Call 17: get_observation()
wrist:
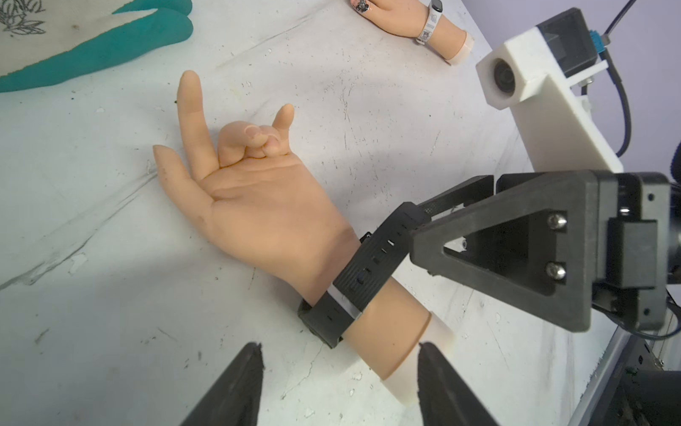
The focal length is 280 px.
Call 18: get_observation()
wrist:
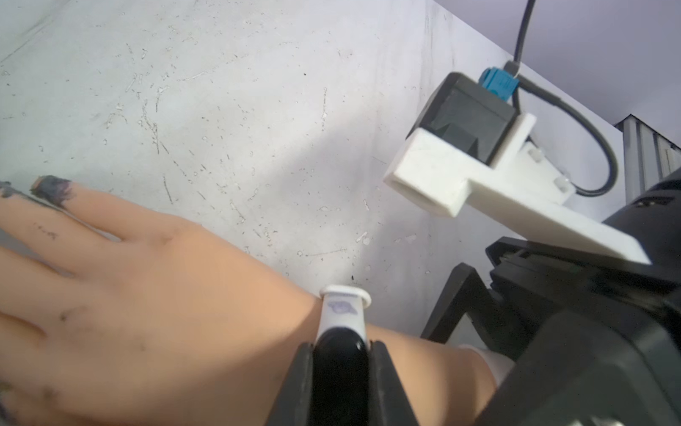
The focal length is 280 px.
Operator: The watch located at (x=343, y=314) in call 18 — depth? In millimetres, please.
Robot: 97 mm
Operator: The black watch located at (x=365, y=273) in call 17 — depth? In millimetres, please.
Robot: 165 mm
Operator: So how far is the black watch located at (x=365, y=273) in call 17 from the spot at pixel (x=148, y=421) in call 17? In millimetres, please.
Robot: 132 mm
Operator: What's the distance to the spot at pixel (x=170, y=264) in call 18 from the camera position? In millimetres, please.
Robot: 106 mm
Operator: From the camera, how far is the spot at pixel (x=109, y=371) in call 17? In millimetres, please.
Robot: 152 mm
